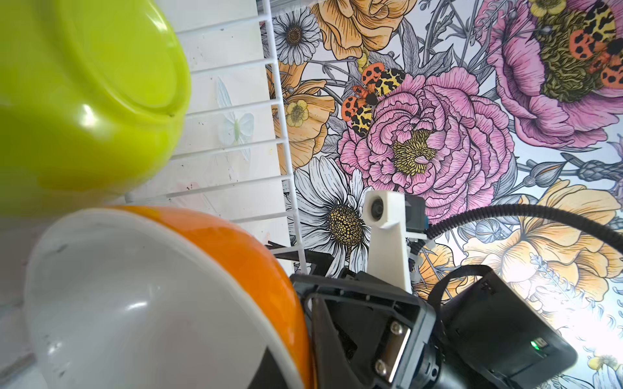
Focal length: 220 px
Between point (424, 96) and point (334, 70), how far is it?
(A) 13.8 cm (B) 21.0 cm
B
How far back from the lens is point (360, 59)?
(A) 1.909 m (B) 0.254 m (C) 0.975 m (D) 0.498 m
D
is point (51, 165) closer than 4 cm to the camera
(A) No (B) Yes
A
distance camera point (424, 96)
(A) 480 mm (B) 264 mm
A
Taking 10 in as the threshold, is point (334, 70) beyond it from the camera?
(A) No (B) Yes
B
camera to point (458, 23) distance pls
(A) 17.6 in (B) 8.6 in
A
